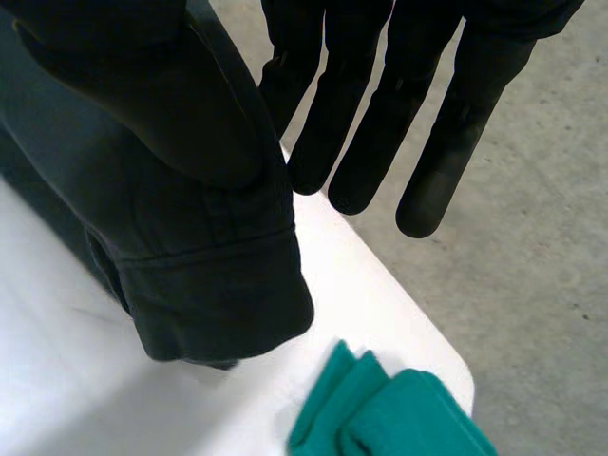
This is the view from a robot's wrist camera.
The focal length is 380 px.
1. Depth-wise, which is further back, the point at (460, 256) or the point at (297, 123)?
The point at (297, 123)
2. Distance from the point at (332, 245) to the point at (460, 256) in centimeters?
22.5 cm
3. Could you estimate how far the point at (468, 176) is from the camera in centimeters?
60.4 cm
